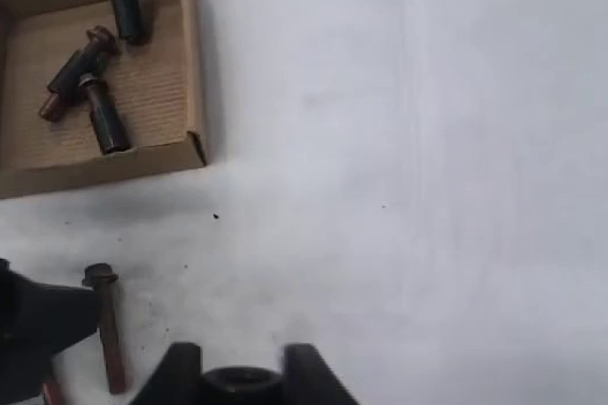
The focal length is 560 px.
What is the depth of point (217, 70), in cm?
38.2
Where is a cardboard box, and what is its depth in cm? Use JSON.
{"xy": [22, 24], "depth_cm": 42.4}
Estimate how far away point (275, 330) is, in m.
0.31
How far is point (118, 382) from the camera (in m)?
0.31
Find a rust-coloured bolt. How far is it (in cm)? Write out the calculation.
Location: (99, 274)
Edges: (98, 263), (110, 392)
Span in the image = sqrt((110 - 98)^2 + (392 - 263)^2) = 130 px
Actual span: about 7.5 cm
Distance from the camera = focal length * actual span / span in the image = 560 * 7.5 / 130 = 32.3 cm
